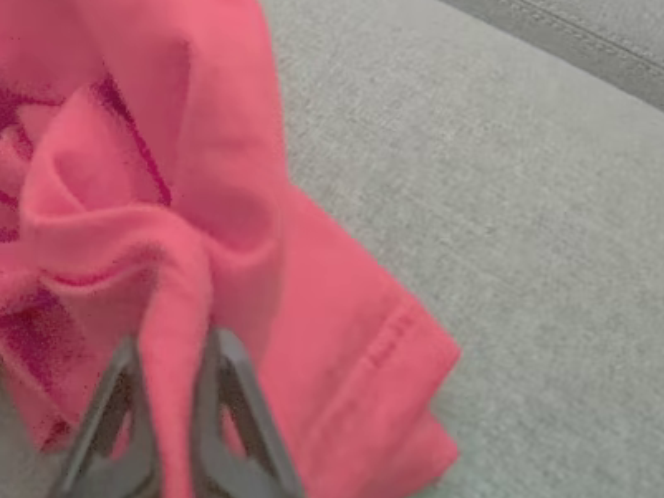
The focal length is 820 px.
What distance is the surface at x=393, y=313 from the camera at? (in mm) roughly 156 mm
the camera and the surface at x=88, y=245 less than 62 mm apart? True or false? false
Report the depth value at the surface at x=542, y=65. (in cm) roughly 35.3 cm
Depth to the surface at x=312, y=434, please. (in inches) roughly 5.3 in
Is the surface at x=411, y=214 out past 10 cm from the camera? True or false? true
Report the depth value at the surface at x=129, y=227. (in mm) roughly 98 mm
